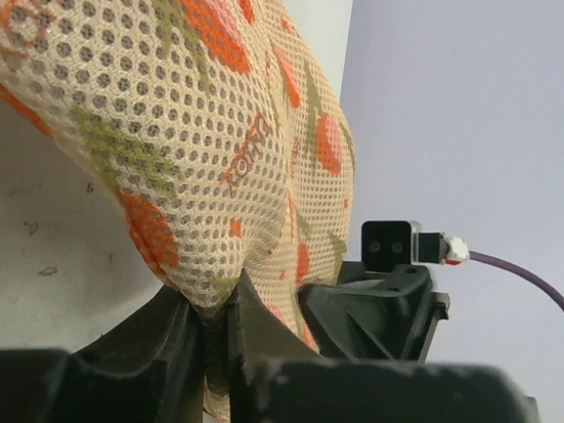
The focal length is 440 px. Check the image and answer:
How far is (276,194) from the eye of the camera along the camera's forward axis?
0.13 meters

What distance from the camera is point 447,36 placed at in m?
0.64

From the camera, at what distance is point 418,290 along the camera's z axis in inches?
11.46

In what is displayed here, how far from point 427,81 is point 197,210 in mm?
624

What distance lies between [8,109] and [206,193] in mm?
113

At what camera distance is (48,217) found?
0.19 m

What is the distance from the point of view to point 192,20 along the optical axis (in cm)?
9.4

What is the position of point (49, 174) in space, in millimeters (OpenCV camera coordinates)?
(-102, -16, 184)

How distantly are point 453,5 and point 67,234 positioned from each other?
617 mm

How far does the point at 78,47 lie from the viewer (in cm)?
7.3

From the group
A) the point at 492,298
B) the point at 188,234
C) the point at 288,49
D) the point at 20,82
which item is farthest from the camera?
the point at 492,298

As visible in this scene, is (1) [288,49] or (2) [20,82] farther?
(1) [288,49]

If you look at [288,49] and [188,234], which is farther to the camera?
[288,49]

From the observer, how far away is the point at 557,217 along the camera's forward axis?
0.62m

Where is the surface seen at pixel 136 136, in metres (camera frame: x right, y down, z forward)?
(-0.029, -0.015, 0.085)

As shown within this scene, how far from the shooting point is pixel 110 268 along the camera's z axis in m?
0.23

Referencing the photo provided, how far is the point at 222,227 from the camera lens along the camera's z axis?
0.11 m

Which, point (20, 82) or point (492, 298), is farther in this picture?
point (492, 298)

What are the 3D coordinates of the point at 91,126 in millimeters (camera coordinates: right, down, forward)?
(-36, -16, 81)

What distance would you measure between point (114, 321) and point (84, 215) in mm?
70

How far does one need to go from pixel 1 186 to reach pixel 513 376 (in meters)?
0.70

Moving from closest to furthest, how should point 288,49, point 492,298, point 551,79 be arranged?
point 288,49 < point 551,79 < point 492,298
